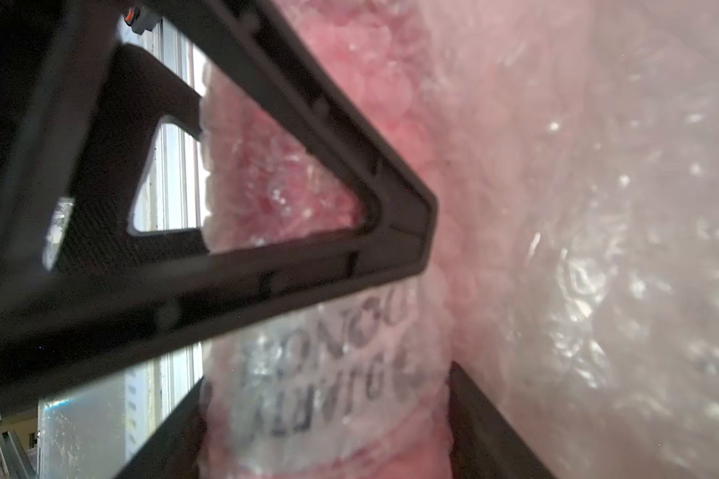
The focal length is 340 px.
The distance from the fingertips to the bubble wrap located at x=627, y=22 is 10.9 centimetres.
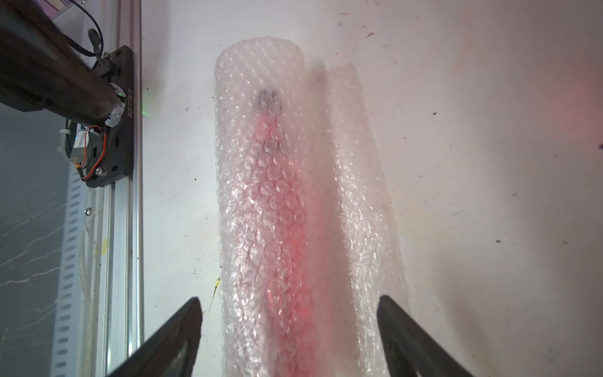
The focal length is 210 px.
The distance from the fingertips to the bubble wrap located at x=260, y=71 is 15.6 centimetres.
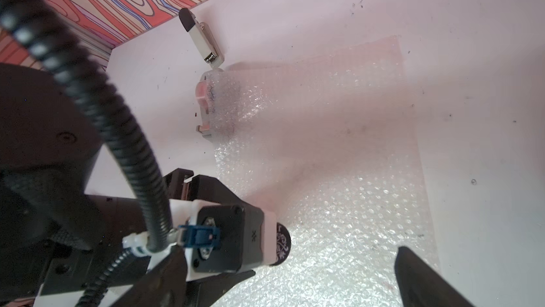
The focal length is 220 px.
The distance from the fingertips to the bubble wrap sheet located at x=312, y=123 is 25.1 centimetres.
